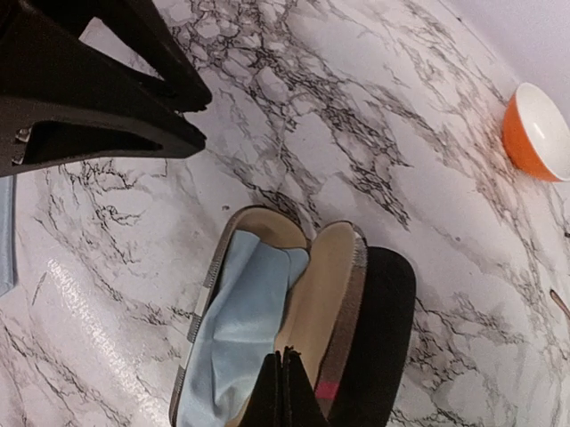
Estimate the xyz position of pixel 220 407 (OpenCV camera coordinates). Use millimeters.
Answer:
(-34, 118, 156)

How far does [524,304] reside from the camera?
0.238 metres

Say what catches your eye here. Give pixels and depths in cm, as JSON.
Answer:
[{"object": "open brown case", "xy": [267, 311], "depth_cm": 18.2}]

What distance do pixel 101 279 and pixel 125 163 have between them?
0.290ft

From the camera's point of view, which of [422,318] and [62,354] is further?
[422,318]

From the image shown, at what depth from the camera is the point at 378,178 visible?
24.2 cm

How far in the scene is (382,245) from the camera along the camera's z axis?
22.8 centimetres

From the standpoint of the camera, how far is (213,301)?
0.539 feet

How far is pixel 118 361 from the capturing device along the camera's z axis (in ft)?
0.581

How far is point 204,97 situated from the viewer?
0.110 metres

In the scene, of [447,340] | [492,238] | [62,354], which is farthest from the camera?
[492,238]

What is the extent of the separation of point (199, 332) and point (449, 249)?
0.691 feet

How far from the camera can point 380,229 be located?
231mm

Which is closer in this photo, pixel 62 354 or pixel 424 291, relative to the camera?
pixel 62 354

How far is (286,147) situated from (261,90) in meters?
0.057

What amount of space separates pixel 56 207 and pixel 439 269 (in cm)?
31.3

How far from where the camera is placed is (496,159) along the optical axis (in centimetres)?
27.4

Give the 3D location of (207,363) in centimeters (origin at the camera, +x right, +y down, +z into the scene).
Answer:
(-4.0, 8.6, 15.6)
